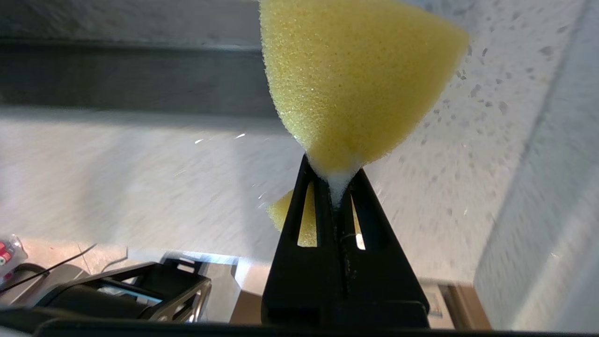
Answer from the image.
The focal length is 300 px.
Estimate how far from the lens the spot at (105, 117) is. [cm] Answer: 19
Which is nearer to the camera, would you say: the spot at (557, 197) or the spot at (142, 148)? Answer: spot at (557, 197)
Who's farther from the camera here, the spot at (500, 84) or the spot at (235, 231)? Answer: spot at (235, 231)
Which sits further from the lens, the spot at (501, 298) or the spot at (97, 311)? Answer: spot at (97, 311)
What's the as-the-crow-flies distance from the spot at (557, 197) to the spot at (142, 148) (cm)? Answer: 23
